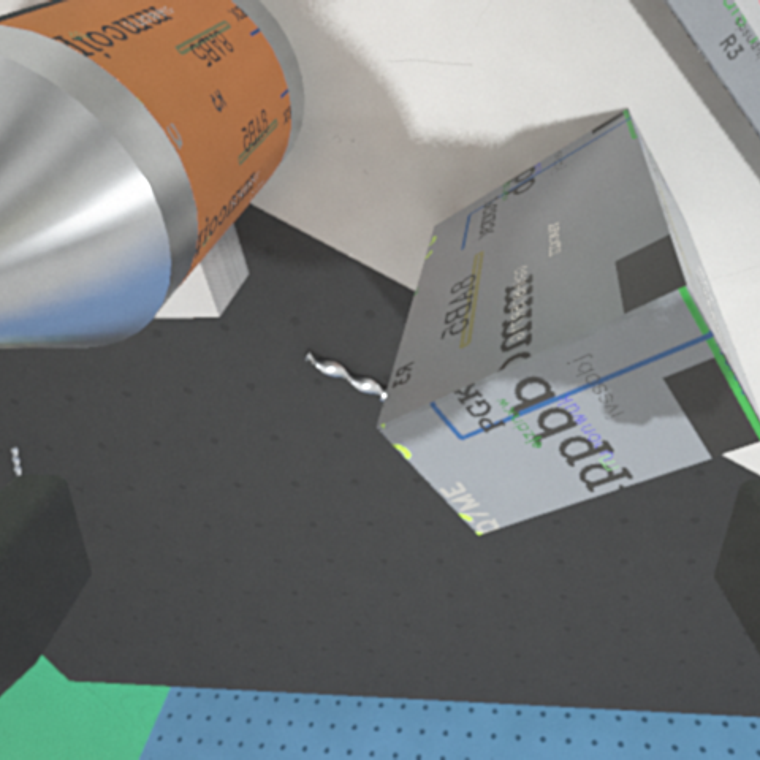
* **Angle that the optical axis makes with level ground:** 49°
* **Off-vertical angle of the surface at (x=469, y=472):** 90°
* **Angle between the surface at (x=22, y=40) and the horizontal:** 90°
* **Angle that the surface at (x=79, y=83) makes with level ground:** 90°
